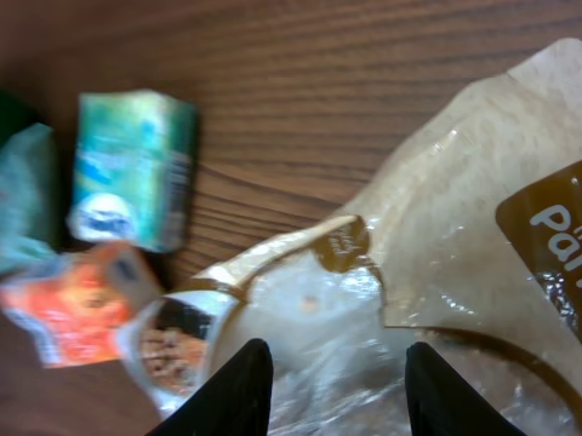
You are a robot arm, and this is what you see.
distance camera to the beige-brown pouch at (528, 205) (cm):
12.2
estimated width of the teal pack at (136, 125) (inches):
2.2
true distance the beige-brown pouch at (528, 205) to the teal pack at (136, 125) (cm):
17.3
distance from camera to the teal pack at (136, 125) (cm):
18.6
